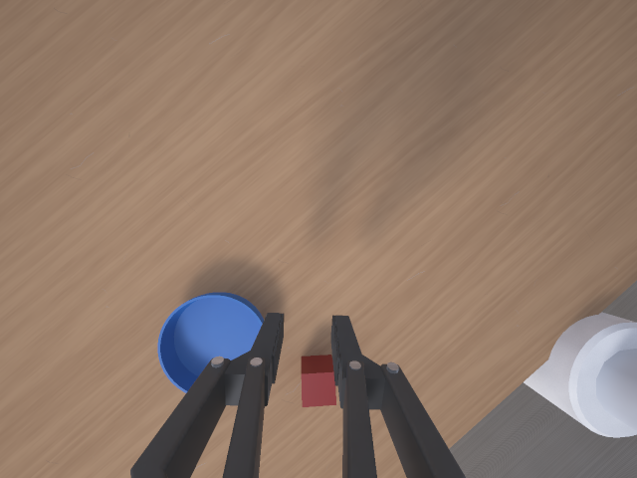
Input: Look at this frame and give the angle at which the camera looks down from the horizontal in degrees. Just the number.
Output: 84
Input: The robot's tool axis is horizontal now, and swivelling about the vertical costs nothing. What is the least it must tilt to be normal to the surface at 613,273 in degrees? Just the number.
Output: 90
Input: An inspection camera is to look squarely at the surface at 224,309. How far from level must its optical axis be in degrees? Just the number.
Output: 90
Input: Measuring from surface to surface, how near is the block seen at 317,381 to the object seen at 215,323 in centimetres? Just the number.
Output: 2.5
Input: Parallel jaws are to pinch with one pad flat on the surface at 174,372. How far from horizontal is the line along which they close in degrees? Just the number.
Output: 6
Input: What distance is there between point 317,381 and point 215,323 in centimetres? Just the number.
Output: 8.0
